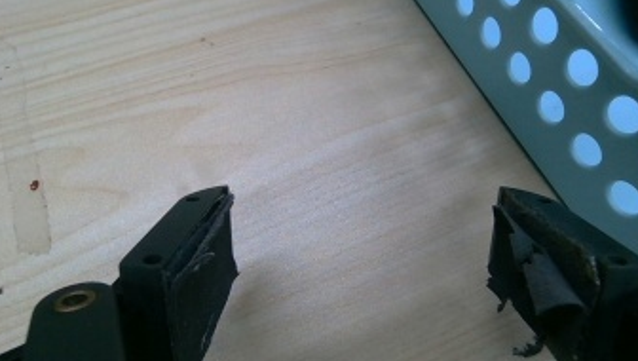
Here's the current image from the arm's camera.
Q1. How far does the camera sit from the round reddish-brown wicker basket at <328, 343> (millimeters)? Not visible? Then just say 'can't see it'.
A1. can't see it

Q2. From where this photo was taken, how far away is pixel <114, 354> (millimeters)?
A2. about 53 mm

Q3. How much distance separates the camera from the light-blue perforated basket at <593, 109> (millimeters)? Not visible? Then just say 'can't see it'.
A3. about 100 mm

